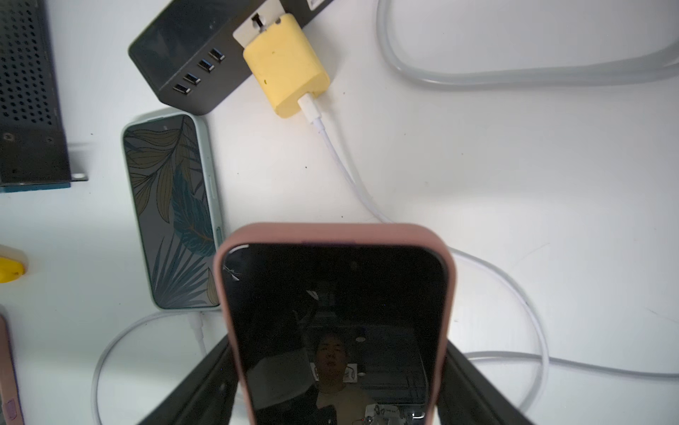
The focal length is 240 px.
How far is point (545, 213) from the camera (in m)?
0.164
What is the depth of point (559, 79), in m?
0.153
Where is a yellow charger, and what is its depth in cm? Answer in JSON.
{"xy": [288, 71], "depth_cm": 15.2}
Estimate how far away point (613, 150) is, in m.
0.154
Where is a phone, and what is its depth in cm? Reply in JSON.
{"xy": [166, 142], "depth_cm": 18.7}
